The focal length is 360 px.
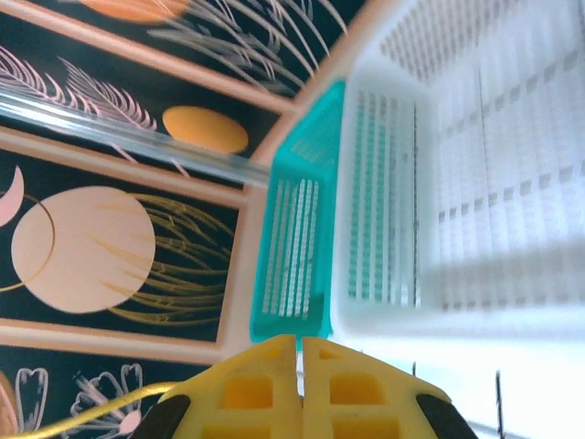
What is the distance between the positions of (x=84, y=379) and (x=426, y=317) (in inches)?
24.73

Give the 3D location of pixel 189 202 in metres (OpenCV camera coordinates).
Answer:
(-0.232, -0.047, 0.817)

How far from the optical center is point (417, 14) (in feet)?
1.228

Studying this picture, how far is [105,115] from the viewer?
74.1cm

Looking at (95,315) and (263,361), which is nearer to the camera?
(263,361)

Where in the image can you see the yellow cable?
(101, 411)

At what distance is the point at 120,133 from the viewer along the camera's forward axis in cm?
76.8

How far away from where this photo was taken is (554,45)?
1.022 ft

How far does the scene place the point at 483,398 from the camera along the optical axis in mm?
304

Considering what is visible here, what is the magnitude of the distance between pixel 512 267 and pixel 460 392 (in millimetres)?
124

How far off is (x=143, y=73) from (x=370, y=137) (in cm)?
41.5

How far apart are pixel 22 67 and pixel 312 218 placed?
1.872 feet

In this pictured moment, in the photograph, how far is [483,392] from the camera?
0.305 m

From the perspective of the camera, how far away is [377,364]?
0.239 feet

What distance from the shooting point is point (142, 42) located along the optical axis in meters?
0.537

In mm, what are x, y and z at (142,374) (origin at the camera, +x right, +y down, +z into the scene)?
(-293, 295, 699)

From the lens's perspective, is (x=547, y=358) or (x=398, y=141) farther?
(x=398, y=141)

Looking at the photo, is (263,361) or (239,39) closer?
(263,361)
